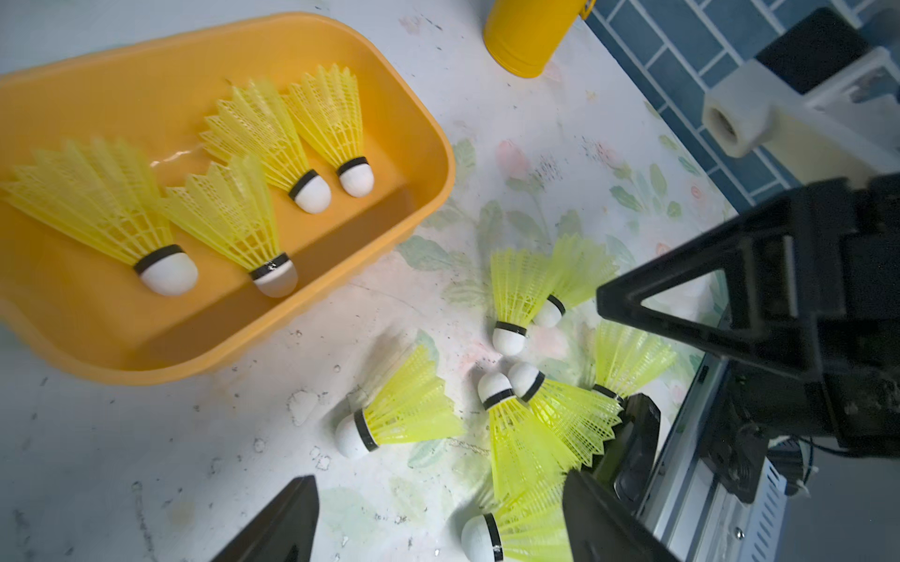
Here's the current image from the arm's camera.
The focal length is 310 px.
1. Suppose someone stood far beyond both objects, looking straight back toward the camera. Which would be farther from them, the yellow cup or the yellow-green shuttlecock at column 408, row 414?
the yellow-green shuttlecock
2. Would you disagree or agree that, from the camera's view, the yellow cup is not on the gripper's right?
disagree
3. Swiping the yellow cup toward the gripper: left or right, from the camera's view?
left
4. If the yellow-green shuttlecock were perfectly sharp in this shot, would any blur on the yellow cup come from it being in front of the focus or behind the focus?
behind the focus
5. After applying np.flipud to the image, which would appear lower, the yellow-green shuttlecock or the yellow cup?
the yellow cup
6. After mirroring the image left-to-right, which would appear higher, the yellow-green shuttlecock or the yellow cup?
the yellow cup
